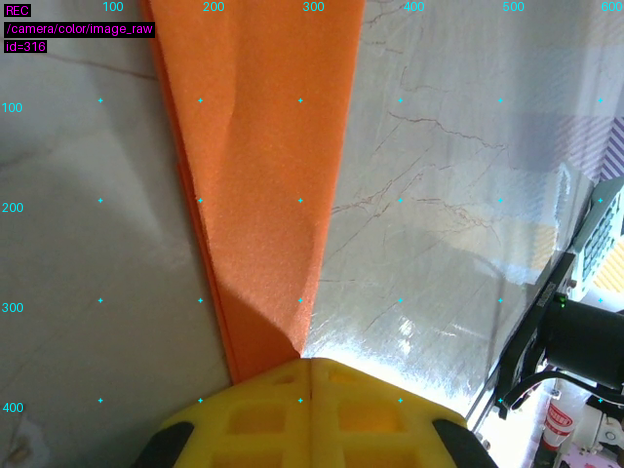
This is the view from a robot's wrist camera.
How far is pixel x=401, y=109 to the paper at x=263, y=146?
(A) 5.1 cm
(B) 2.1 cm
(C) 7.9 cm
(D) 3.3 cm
A
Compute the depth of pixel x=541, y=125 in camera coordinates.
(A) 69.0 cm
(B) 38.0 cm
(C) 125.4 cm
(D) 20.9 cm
D
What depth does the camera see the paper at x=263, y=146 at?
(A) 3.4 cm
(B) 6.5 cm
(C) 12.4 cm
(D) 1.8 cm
B
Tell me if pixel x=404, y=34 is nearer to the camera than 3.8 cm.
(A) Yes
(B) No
B
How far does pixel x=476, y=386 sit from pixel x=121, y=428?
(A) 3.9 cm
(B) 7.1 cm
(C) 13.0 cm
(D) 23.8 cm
D
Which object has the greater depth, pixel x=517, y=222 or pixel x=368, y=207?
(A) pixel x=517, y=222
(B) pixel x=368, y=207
A
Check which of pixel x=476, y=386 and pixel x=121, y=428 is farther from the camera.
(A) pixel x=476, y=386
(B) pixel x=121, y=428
A
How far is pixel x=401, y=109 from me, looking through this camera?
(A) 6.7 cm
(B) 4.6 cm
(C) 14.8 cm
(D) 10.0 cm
D
